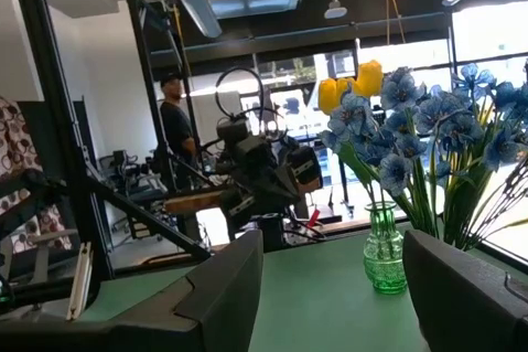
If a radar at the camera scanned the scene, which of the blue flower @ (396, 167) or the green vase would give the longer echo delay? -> the green vase
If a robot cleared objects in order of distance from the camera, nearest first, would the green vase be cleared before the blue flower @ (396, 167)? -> no
